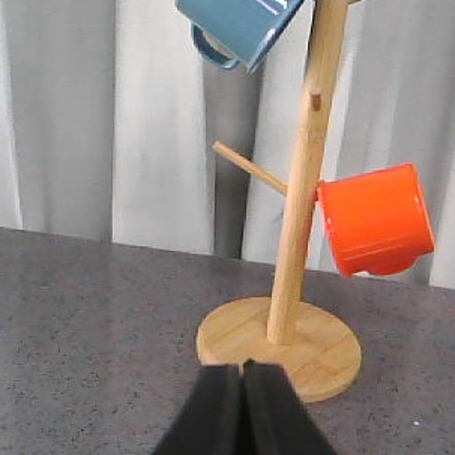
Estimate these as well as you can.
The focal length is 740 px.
If we keep only the pixel columns to the right of the wooden mug tree's center, is the orange mug's center kept? Return JSON.

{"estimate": "yes"}

To keep the wooden mug tree from colliding with the orange mug, which sideways direction in the image should it not be moved, left or right? Return JSON.

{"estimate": "right"}

Reading the photo row by row from the bottom, which of the wooden mug tree or the orange mug would you reach first? Return JSON.

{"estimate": "the wooden mug tree"}

If this photo were rotated 180 degrees, which would then sit nearer the top edge, the wooden mug tree or the orange mug? Return JSON.

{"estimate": "the wooden mug tree"}

